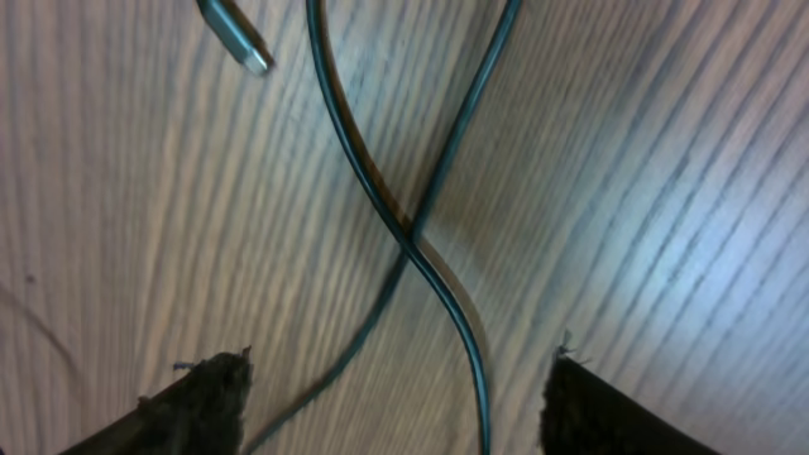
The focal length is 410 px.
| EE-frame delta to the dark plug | 55 millimetres left / 68 millimetres up / 94 millimetres forward |
